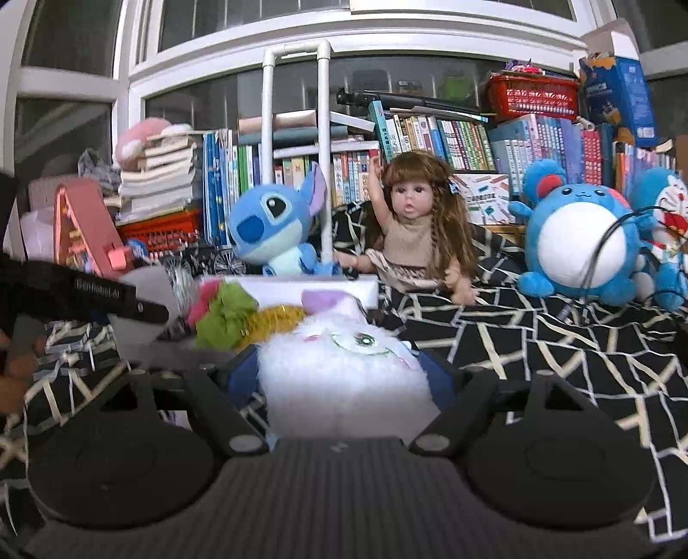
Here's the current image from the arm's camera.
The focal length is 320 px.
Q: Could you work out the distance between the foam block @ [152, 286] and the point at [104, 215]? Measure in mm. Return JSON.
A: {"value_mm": 438}
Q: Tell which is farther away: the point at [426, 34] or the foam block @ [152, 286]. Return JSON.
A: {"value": "point at [426, 34]"}
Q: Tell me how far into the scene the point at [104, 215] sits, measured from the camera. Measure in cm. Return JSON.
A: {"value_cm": 53.2}
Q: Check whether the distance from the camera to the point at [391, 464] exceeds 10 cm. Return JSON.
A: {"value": false}
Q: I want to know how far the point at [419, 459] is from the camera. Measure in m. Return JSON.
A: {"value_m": 0.055}
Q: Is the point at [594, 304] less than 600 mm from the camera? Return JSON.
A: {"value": true}
